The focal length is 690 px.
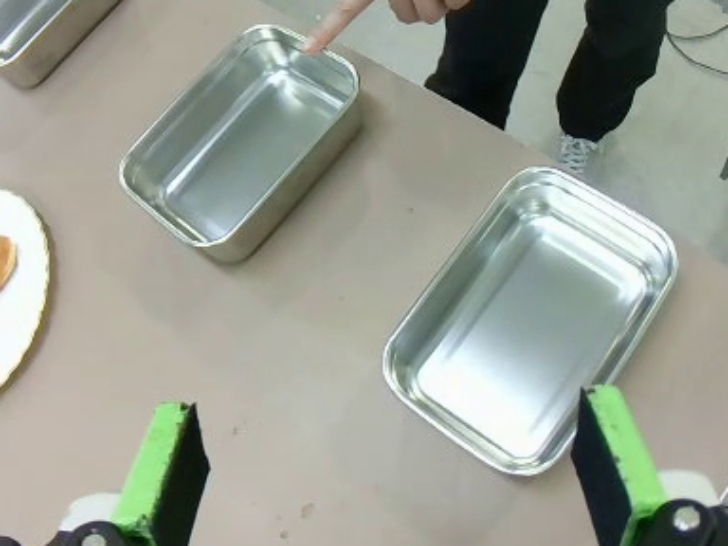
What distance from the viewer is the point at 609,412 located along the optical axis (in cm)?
12.4

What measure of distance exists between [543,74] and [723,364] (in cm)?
129.1

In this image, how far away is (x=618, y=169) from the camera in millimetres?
1440

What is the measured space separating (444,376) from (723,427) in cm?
19.9

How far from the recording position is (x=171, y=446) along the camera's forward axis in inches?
4.86

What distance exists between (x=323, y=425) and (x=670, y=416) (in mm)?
239

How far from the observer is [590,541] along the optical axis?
1.335ft

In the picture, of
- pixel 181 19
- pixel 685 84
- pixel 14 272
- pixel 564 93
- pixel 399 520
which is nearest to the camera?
pixel 399 520

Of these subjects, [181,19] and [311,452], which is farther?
[181,19]

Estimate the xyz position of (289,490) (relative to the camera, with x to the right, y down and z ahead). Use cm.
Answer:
(-5.1, 15.0, 45.6)

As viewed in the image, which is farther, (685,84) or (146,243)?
(685,84)

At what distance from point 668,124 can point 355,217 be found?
121.1 centimetres

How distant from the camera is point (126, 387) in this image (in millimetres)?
505

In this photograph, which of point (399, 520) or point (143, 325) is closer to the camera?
point (399, 520)

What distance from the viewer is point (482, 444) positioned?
1.406ft

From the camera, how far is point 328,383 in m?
0.478

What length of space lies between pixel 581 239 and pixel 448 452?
6.91 inches

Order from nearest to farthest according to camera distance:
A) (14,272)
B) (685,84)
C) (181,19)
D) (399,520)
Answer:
(399,520)
(14,272)
(181,19)
(685,84)

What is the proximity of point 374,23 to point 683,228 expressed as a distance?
37.73 inches

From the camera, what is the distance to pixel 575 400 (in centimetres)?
43.7

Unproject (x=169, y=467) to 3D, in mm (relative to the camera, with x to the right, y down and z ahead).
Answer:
(-35, 36, 119)

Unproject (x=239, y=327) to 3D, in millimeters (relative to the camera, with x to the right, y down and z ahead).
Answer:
(-93, 41, 506)

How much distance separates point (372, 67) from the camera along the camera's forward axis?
1.860 feet
